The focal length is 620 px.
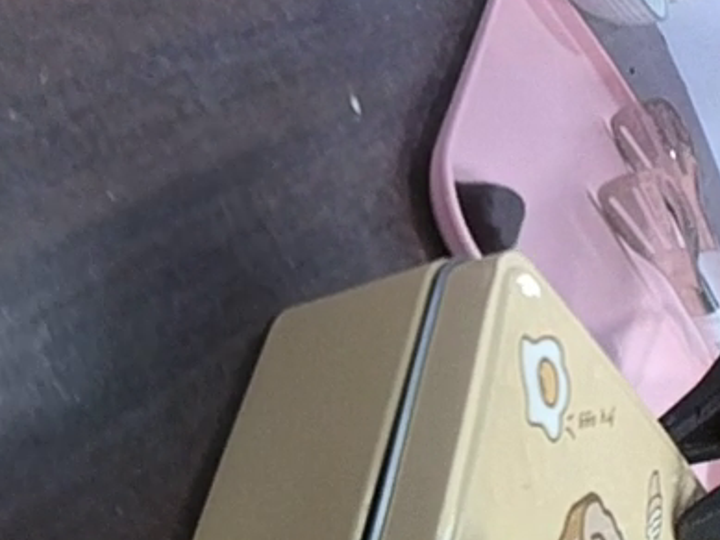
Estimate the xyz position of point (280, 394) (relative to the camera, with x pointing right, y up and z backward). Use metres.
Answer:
(-0.017, -0.026, -0.129)

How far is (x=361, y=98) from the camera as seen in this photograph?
0.648 feet

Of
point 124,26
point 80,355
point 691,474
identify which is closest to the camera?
point 80,355

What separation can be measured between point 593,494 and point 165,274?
10.8cm

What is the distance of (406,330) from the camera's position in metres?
0.115

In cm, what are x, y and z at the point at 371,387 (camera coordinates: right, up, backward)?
(0.2, -2.1, -11.2)

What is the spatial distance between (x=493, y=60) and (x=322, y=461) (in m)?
0.211

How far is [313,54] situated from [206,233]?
0.247 feet

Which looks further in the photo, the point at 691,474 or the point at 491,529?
the point at 691,474

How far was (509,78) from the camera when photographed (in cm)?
27.0

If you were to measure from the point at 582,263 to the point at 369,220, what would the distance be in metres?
0.133

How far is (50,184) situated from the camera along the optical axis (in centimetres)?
12.0

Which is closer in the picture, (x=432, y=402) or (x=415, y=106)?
(x=432, y=402)

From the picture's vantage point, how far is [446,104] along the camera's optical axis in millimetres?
232

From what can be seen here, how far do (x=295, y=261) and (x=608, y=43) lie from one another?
0.353 meters

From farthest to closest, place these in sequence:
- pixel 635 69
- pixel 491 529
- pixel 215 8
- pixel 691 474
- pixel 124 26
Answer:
pixel 635 69 > pixel 691 474 > pixel 215 8 > pixel 124 26 > pixel 491 529

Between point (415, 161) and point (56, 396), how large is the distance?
0.139 meters

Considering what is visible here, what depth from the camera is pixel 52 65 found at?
12.5 centimetres

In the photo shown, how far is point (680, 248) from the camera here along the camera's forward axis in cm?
30.1

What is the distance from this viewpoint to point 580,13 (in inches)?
13.08

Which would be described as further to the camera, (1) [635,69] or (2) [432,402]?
(1) [635,69]

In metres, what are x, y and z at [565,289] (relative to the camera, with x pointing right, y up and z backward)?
(0.088, -0.008, -0.256)

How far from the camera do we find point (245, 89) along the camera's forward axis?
6.46 inches
